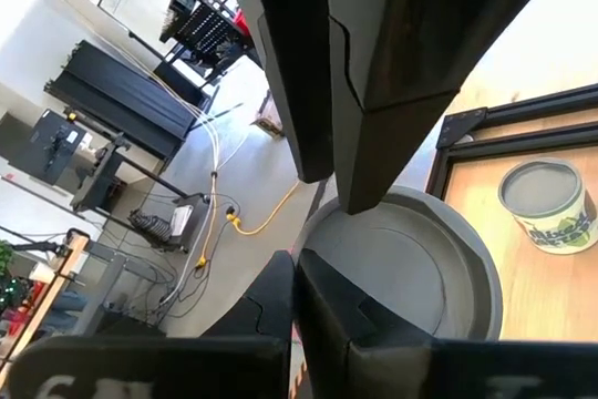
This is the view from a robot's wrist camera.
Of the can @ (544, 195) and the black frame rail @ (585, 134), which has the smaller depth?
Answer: The can
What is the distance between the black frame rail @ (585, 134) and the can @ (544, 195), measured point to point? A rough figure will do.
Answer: 13 centimetres
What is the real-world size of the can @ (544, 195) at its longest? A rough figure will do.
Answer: 10 centimetres
